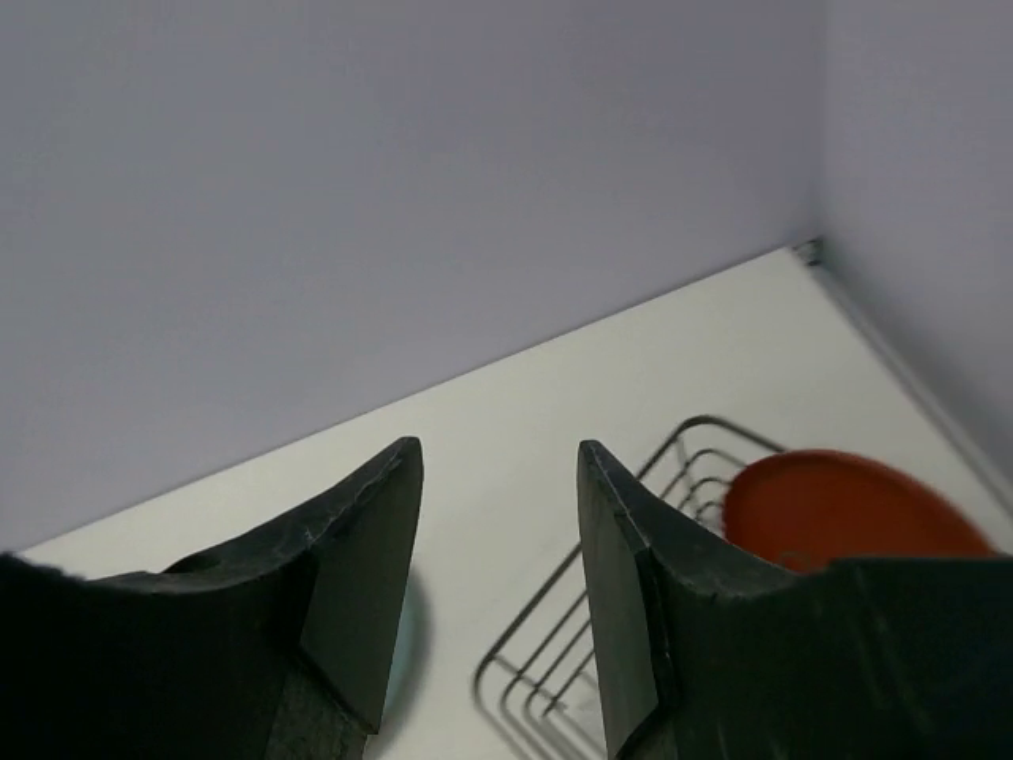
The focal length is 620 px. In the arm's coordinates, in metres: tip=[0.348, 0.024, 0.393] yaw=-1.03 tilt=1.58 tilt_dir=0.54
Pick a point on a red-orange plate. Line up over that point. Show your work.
Red-orange plate: at (860, 507)
Going straight down, the gripper lands at: (725, 745)
Error right in the picture ≈ 0.112 m
Error up in the picture ≈ 0.094 m
Picture right, in the arm's axes = (cos(yaw), sin(yaw)) = (cos(-1.03), sin(-1.03)) = (0.515, -0.857)
Picture up, in the arm's axes = (-sin(yaw), cos(yaw)) = (0.857, 0.515)
Move = error right * picture right + error up * picture up = 0.112 * (0.515, -0.857) + 0.094 * (0.857, 0.515) = (0.138, -0.048) m
New position = tip + move = (0.348, 0.024) + (0.138, -0.048) = (0.486, -0.024) m
Length of the move = sqrt(0.138^2 + (-0.048)^2) = 0.146 m
Lined up to begin with (within 0.02 m)? 0.146 >= 0.02, so no
